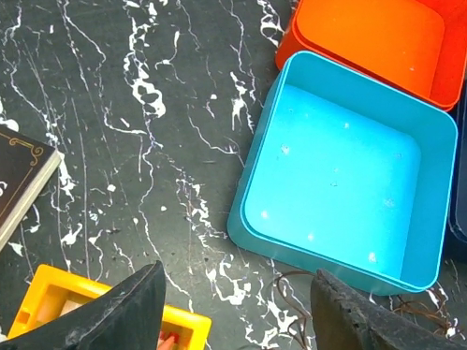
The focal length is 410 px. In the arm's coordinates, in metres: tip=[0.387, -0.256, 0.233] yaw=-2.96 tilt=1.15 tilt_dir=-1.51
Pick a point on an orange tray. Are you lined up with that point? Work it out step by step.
Orange tray: pixel (398, 37)
Spot straight below the gripper: (174, 308)
Error right in the picture ≈ 0.247 m
Error up in the picture ≈ 0.317 m
Picture right, in the arm's axes = (cos(yaw), sin(yaw)) = (cos(-2.96), sin(-2.96)) = (-0.984, -0.181)
Picture up, in the arm's axes = (-sin(yaw), cos(yaw)) = (0.181, -0.984)
Move = error right × picture right + error up × picture up = 0.247 × (-0.984, -0.181) + 0.317 × (0.181, -0.984) = (-0.186, -0.357) m
Goal = tip + move = (0.387, -0.256) + (-0.186, -0.357) = (0.201, -0.613) m
Length of the move = √((-0.186)² + (-0.357)²) = 0.403 m
Lined up (within 0.02 m)? 0.403 ≥ 0.02, so no
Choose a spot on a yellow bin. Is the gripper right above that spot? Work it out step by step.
Yellow bin: pixel (62, 290)
Spot straight below the gripper: (174, 308)
Error right in the picture ≈ -0.081 m
Error up in the picture ≈ 0.006 m
Picture right, in the arm's axes = (cos(yaw), sin(yaw)) = (cos(-2.96), sin(-2.96)) = (-0.984, -0.181)
Picture up, in the arm's axes = (-sin(yaw), cos(yaw)) = (0.181, -0.984)
Move = error right × picture right + error up × picture up = -0.081 × (-0.984, -0.181) + 0.006 × (0.181, -0.984) = (0.081, 0.009) m
Goal = tip + move = (0.387, -0.256) + (0.081, 0.009) = (0.468, -0.247) m
Length of the move = √(0.081² + 0.009²) = 0.081 m
Lined up (within 0.02 m)? 0.081 ≥ 0.02, so no
